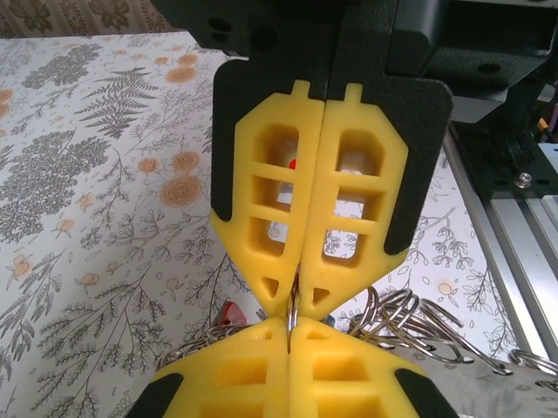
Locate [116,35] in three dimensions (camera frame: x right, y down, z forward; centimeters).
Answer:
(-27.1, -28.6, 55.0)

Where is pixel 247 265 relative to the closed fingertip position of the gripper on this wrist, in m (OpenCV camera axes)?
(-0.011, -0.019, 0.000)

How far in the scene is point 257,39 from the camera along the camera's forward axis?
8.0 centimetres

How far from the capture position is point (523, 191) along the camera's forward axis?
0.951ft

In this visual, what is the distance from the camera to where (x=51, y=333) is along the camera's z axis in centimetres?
24.0

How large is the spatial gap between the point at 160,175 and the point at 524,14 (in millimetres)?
312

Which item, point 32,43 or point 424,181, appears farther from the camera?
point 32,43

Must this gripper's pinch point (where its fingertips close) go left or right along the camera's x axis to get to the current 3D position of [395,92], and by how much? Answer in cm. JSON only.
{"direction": "right", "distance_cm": 2.3}

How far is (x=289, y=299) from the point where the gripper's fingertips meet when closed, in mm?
10

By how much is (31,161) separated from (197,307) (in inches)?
10.50

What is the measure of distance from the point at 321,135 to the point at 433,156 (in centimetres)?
2.6

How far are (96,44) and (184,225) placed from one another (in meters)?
0.418

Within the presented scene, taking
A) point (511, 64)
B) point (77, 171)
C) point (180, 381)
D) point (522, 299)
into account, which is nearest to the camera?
point (180, 381)

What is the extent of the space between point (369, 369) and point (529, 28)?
8.8 centimetres

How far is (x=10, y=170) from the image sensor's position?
0.354 meters

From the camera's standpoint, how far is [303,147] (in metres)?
0.081

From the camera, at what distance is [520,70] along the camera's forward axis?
0.090 meters

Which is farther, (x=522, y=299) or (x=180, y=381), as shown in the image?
(x=522, y=299)

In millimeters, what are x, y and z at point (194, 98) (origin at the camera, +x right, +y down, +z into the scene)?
(-108, -137, 419)

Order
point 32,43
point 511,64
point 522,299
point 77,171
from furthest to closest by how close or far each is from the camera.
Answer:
point 32,43
point 77,171
point 522,299
point 511,64

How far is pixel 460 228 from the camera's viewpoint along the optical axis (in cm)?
27.7

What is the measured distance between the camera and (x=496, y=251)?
262 mm

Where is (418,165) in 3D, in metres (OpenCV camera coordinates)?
(0.031, -0.010, 0.077)

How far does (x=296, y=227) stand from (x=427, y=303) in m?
0.190

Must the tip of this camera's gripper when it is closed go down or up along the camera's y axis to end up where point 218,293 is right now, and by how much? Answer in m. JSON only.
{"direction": "down", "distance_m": 0.028}

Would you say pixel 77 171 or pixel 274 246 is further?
pixel 77 171

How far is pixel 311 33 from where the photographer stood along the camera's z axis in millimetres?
75
